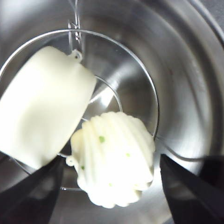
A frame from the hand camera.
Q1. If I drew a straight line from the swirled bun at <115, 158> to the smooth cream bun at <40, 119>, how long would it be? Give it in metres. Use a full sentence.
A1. Taking depth into account, the swirled bun at <115, 158> and the smooth cream bun at <40, 119> are 0.044 metres apart.

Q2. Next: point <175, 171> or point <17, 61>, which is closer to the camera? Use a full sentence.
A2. Of point <175, 171> and point <17, 61>, the lower depth value goes to point <175, 171>.

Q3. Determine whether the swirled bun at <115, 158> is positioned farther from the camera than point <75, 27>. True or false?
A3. false

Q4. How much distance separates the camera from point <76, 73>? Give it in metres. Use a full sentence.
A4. Point <76, 73> has a depth from the camera of 0.108 metres.

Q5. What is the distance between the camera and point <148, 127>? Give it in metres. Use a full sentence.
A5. Seen from the camera, point <148, 127> lies at a depth of 0.198 metres.

